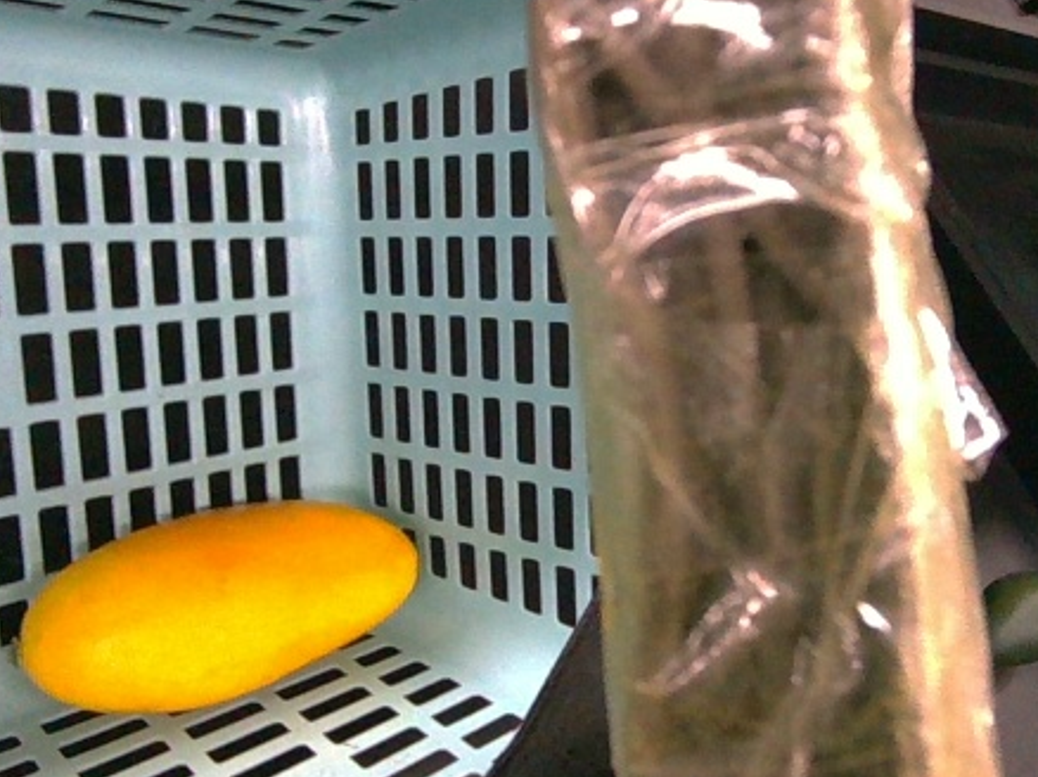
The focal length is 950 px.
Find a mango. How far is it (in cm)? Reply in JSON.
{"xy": [212, 605], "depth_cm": 29.0}
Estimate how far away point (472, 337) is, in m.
0.309
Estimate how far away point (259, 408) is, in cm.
32.9
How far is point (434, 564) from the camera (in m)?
0.336
